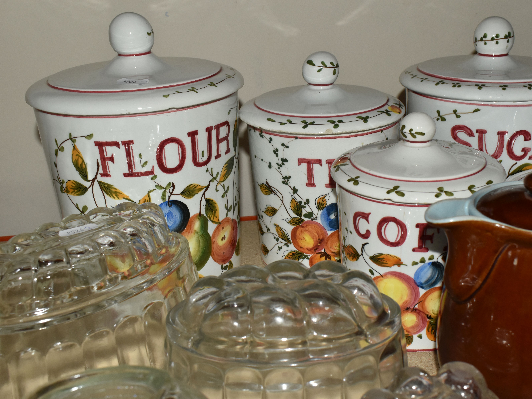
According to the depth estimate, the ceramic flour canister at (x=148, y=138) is 66 centimeters from the camera.
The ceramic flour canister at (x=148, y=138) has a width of 18 centimeters.
